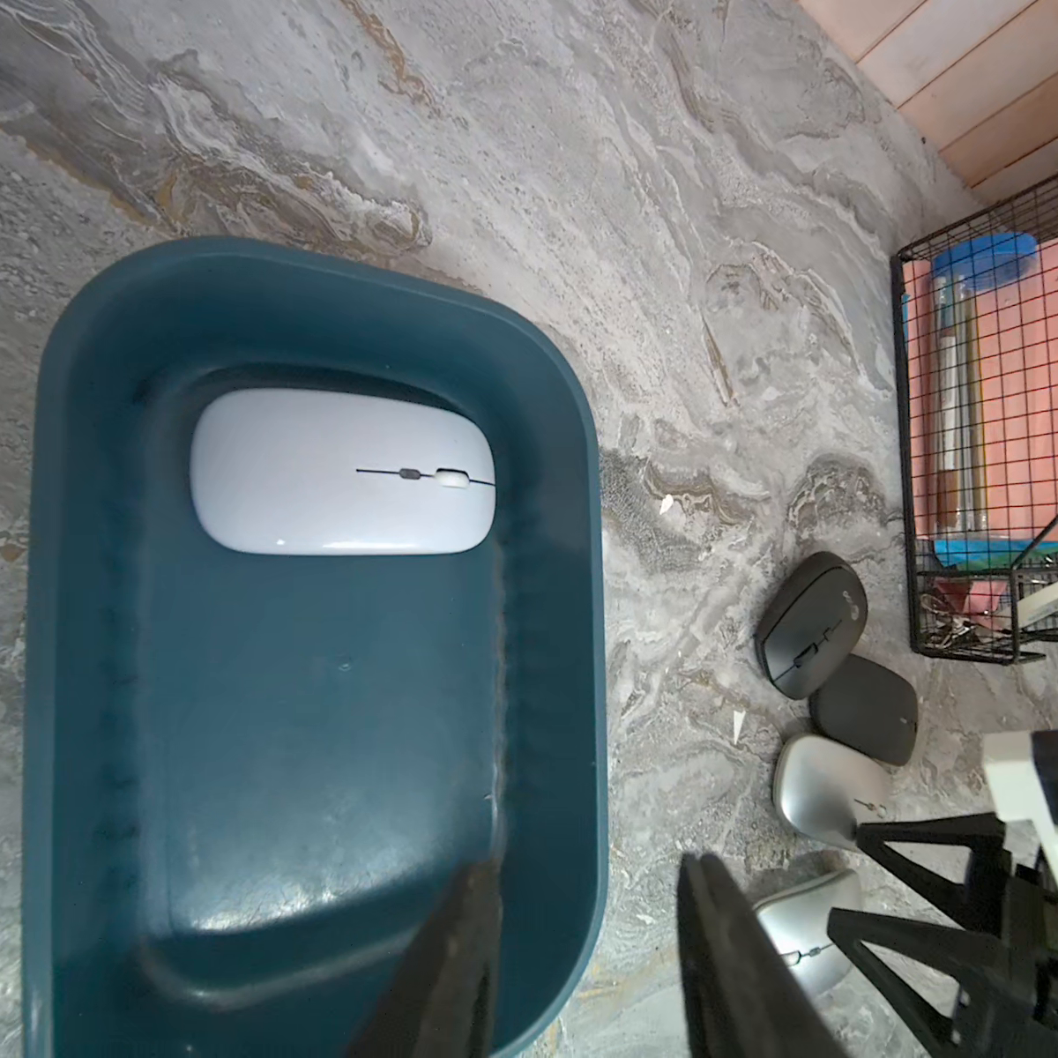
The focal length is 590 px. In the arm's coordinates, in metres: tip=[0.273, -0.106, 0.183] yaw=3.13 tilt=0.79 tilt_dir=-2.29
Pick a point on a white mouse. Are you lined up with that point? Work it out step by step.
White mouse: at (344, 470)
Going straight down, the gripper lands at: (354, 717)
Error right in the picture ≈ -0.012 m
Error up in the picture ≈ 0.087 m
Picture right, in the arm's axes = (cos(yaw), sin(yaw)) = (cos(3.13), sin(3.13)) = (-1.000, 0.012)
Picture up, in the arm's axes = (-sin(yaw), cos(yaw)) = (-0.012, -1.000)
Move = error right · picture right + error up · picture up = -0.012 · (-1.000, 0.012) + 0.087 · (-0.012, -1.000) = (0.011, -0.087) m
New position = tip + move = (0.273, -0.106) + (0.011, -0.087) = (0.284, -0.193) m
Distance to move = √(0.011² + (-0.087)²) = 0.088 m
Lined up (within 0.02 m)? 0.088 ≥ 0.02, so no
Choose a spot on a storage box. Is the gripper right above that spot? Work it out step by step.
Storage box: at (78, 551)
Going straight down, the gripper lands at: (354, 717)
Error right in the picture ≈ -0.083 m
Error up in the picture ≈ 0.055 m
Picture right, in the arm's axes = (cos(yaw), sin(yaw)) = (cos(3.13), sin(3.13)) = (-1.000, 0.012)
Picture up, in the arm's axes = (-sin(yaw), cos(yaw)) = (-0.012, -1.000)
Move = error right · picture right + error up · picture up = -0.083 · (-1.000, 0.012) + 0.055 · (-0.012, -1.000) = (0.082, -0.056) m
New position = tip + move = (0.273, -0.106) + (0.082, -0.056) = (0.355, -0.162) m
Distance to move = √(0.082² + (-0.056)²) = 0.099 m
Lined up (within 0.02 m)? 0.099 ≥ 0.02, so no
